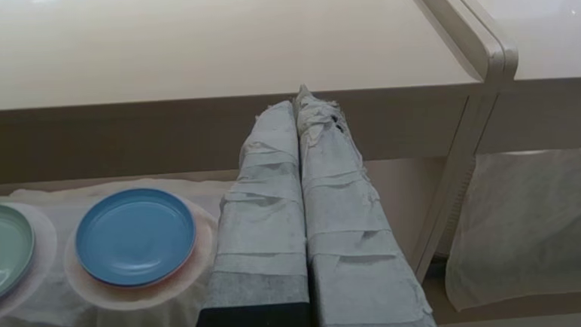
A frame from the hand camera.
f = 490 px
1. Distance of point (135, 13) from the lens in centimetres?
52 cm
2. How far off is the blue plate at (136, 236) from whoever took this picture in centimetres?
79 cm
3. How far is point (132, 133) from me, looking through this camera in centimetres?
43 cm
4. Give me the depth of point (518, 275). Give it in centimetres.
85 cm
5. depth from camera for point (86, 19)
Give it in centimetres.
51 cm
